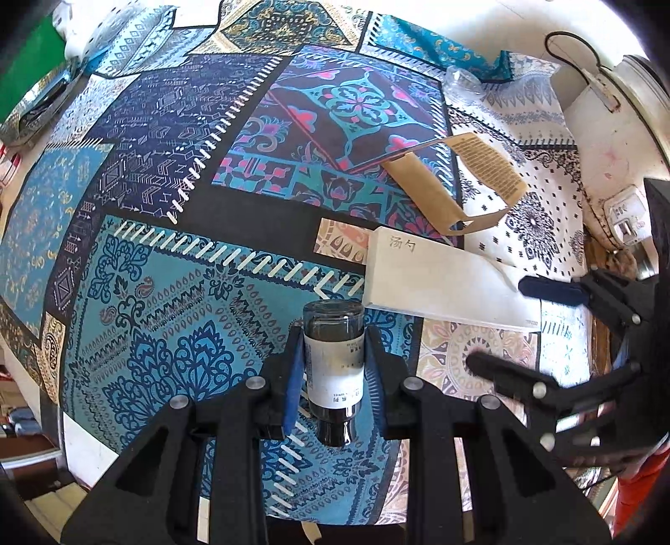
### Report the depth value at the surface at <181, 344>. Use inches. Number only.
5.1

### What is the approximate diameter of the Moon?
The Moon is approximately 3,474 kilometres in diameter.

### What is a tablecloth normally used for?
A tablecloth is normally used to cover and protect or decorate the surface of a table.

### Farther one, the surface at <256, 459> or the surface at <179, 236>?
surface at <179, 236>

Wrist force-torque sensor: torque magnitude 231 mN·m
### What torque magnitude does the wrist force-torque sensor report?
231 mN·m.

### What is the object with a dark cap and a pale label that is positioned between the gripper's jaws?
A small bottle.

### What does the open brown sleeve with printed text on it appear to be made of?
Thin cardboard.

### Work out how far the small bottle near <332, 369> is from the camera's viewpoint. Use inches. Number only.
4.1

